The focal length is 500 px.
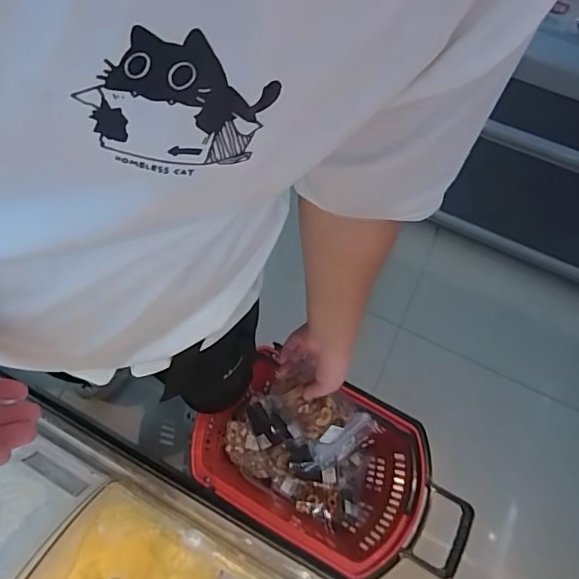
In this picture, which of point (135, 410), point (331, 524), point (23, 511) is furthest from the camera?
point (135, 410)

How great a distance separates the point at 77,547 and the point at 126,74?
30.15 inches

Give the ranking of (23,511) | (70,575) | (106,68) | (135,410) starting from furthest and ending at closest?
1. (135,410)
2. (70,575)
3. (23,511)
4. (106,68)

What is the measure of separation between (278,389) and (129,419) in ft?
1.406

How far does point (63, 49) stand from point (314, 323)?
47.4 cm

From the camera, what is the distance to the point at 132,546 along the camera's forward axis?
2.350ft

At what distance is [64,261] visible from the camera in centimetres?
27.5

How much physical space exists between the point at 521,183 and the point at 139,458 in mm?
1452

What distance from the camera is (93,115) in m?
0.183

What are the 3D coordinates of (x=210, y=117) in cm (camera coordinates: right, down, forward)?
(-3.2, -6.9, 19.1)

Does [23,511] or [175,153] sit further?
[23,511]

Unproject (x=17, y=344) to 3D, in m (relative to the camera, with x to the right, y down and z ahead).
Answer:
(-0.187, 0.038, 0.327)

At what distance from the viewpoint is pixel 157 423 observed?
1376 mm

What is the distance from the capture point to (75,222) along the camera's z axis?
0.829 ft

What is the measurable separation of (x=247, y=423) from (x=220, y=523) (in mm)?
440

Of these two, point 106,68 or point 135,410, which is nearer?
point 106,68

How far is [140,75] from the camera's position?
0.562 ft

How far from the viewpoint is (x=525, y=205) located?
1652 millimetres

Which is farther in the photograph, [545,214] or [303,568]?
[545,214]

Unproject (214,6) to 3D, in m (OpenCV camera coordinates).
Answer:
(-0.025, -0.094, 0.155)

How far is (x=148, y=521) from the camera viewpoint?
2.408 ft

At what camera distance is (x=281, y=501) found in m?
1.205

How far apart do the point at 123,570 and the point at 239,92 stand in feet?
2.381
